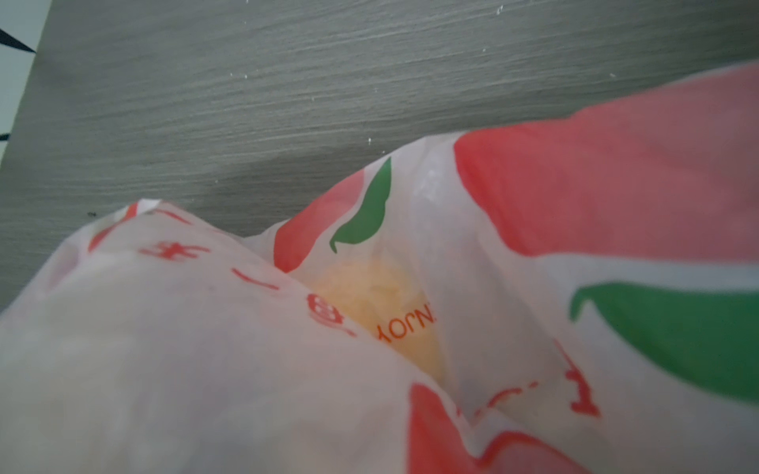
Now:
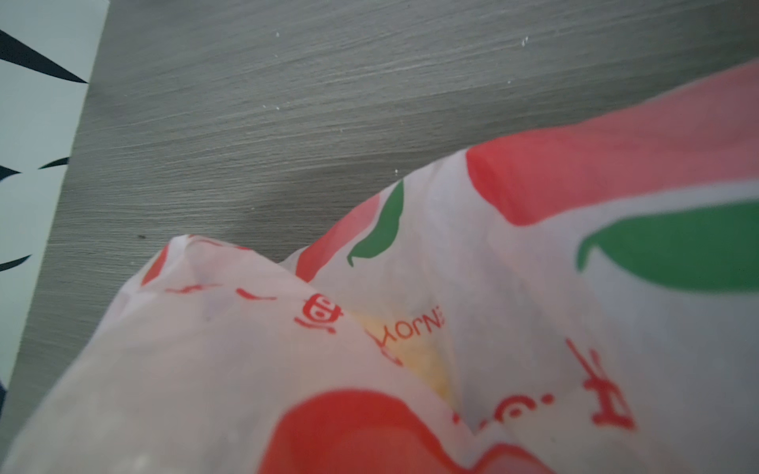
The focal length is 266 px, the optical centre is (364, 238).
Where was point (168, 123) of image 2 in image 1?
[126, 93]
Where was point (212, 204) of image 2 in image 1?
[172, 178]
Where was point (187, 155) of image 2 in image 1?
[145, 126]
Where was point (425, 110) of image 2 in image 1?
[400, 77]
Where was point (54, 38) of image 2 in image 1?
out of view
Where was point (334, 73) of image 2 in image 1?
[306, 40]
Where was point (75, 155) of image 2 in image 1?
[18, 128]
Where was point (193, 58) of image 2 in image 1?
[154, 24]
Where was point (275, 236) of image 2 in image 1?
[240, 209]
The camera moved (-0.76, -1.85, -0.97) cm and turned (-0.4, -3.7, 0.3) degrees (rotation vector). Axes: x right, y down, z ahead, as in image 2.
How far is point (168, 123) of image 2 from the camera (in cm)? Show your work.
Same point in image 1: (126, 93)
Lens distortion: small
Without the rotation = (126, 93) rotated by (0.4, 3.7, -0.3) degrees = (154, 99)
Disparity in y = 99 - 123 = -24 px
Pixels from centre = 99 - 238 = -139 px
Depth = (focal length * move down - pixels from centre * move ahead) / disparity = (266 * (-1.85) - (-139) * (-0.97)) / (-24) = (-492.1 - 134.83) / (-24) = -626.93 / (-24) = 26.1 cm
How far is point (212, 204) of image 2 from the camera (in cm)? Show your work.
Same point in image 1: (172, 178)
Lens distortion: small
Without the rotation = (172, 178) rotated by (0.4, 3.7, -0.3) degrees = (196, 180)
Disparity in y = 180 - 204 = -24 px
Pixels from centre = 180 - 238 = -58 px
Depth = (focal length * move down - pixels from centre * move ahead) / disparity = (266 * (-1.85) - (-58) * (-0.97)) / (-24) = (-492.1 - 56.26) / (-24) = -548.36 / (-24) = 22.8 cm
